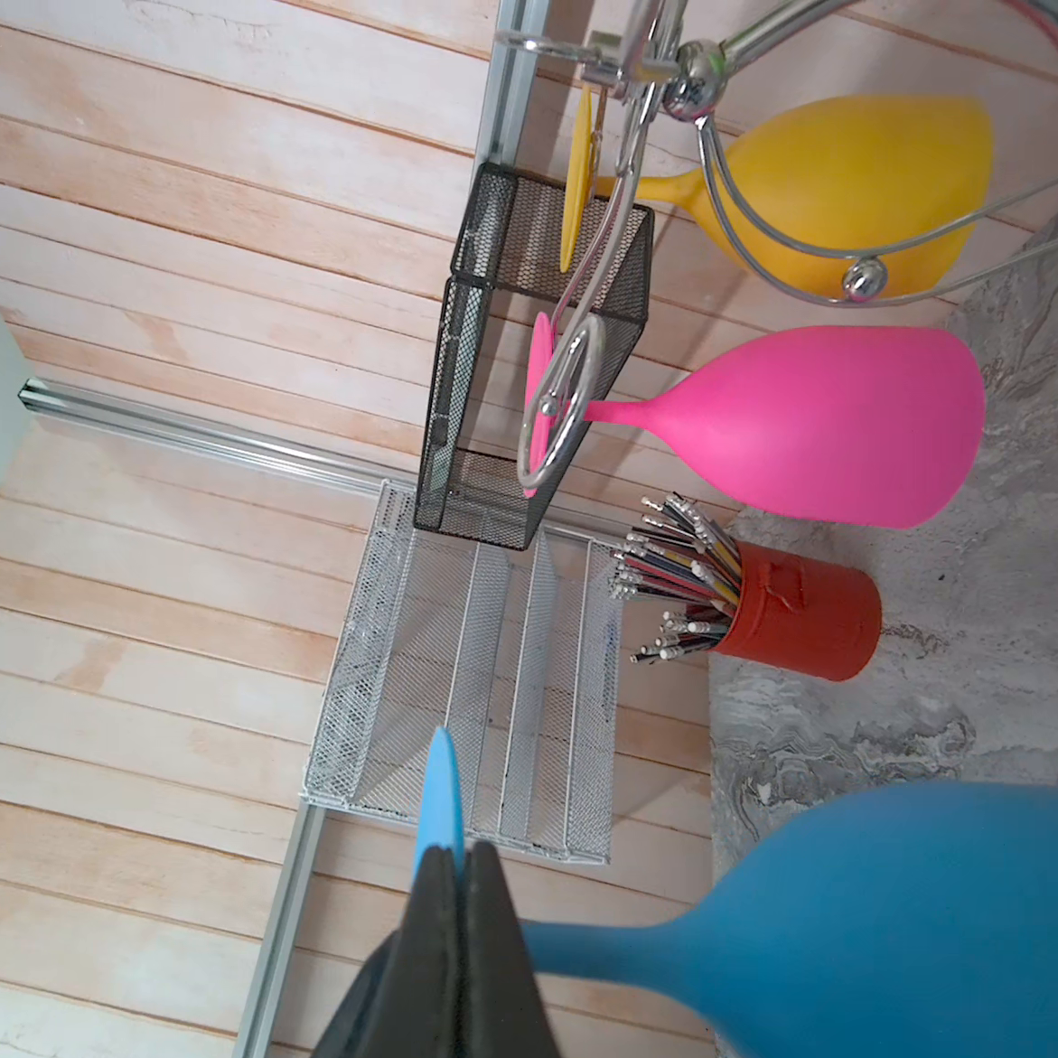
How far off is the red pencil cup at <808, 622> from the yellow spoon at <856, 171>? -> The yellow spoon at <856, 171> and the red pencil cup at <808, 622> are 31.9 centimetres apart.
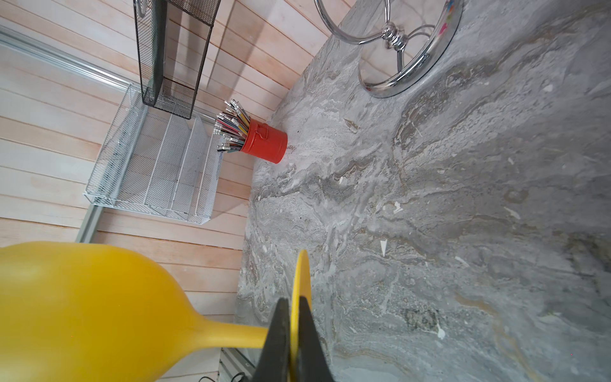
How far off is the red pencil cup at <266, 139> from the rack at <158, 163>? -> The rack at <158, 163> and the red pencil cup at <266, 139> are 33.5 centimetres apart.
